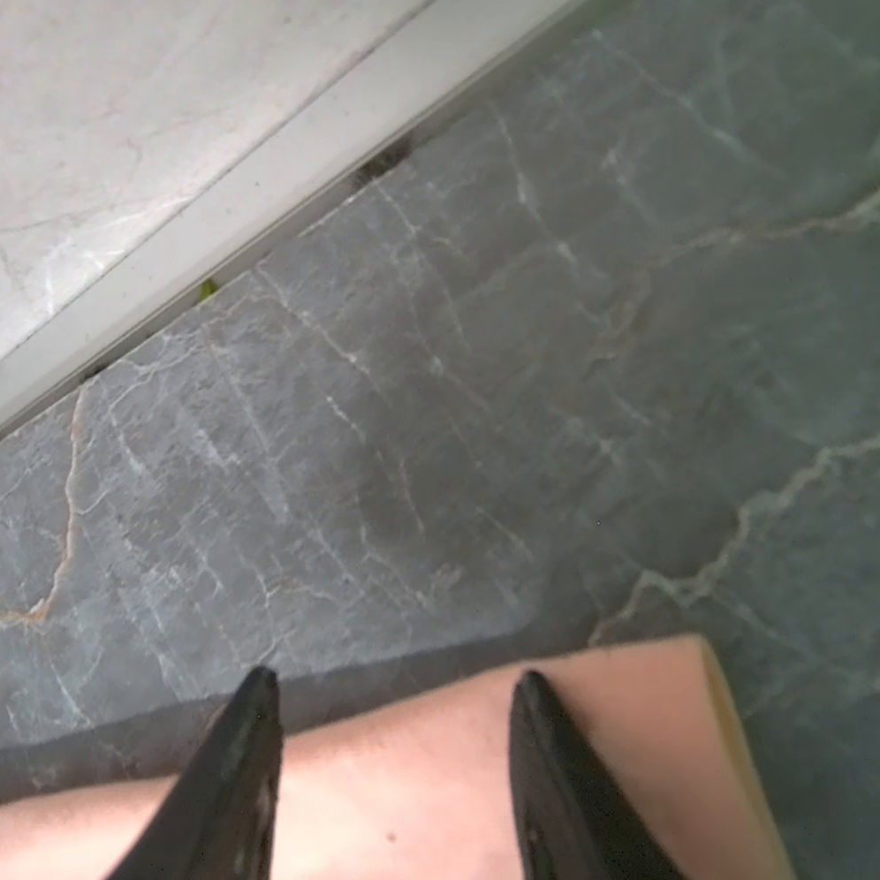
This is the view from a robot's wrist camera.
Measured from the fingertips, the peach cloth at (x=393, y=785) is 2.5 cm away.
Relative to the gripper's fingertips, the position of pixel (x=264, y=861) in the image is lower.
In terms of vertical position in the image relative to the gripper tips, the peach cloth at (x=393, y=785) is further down.
